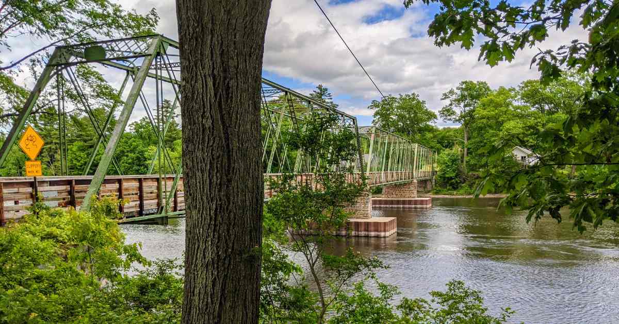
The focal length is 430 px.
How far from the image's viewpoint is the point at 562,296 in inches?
628

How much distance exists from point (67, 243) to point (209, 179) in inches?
240

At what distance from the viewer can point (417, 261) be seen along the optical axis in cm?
2247

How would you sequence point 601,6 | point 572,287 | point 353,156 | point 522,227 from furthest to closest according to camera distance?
1. point 522,227
2. point 572,287
3. point 353,156
4. point 601,6

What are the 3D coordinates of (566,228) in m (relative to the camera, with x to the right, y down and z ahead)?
(19.12, 5.00, 31.88)

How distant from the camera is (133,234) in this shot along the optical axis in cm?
2897

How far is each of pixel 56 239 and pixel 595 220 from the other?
28.7ft

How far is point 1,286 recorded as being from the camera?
5.68 meters

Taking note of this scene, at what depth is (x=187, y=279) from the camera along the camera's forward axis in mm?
3697

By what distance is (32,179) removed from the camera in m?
9.80

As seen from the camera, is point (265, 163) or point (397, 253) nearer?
point (397, 253)

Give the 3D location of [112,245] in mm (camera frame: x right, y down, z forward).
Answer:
(-3778, 1604, 8211)

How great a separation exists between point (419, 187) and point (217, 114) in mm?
77038

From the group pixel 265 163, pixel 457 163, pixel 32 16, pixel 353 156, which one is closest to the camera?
pixel 353 156

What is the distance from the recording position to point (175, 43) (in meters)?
12.2

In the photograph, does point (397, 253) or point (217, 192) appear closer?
point (217, 192)

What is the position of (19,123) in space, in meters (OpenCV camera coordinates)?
(-7.30, -0.97, 10.77)

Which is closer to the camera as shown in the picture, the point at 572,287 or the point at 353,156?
the point at 353,156

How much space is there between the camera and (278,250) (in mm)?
7301

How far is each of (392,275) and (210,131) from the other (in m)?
17.3

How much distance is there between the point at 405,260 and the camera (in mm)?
22688

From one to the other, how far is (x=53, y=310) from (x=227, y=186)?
10.7 feet

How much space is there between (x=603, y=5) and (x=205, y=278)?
3778 millimetres
